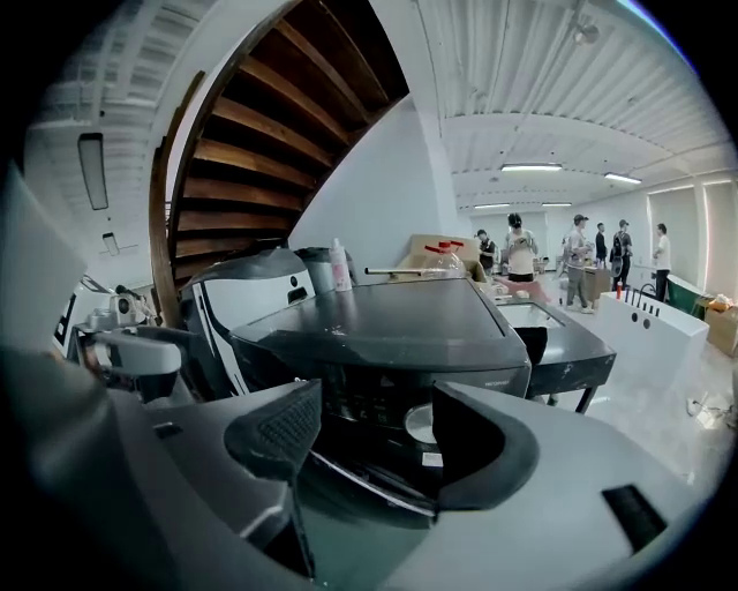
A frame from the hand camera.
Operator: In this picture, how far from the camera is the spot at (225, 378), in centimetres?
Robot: Somewhere near 64.2 cm.
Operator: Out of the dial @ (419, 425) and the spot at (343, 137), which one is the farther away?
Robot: The spot at (343, 137), I'd say.
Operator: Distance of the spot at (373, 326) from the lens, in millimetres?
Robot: Looks like 318 mm.
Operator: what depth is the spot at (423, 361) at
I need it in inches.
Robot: 7.3 in from the camera.
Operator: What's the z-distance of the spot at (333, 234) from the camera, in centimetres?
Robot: It's 173.4 cm away.
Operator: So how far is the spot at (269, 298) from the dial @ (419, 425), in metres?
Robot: It's about 0.701 m.
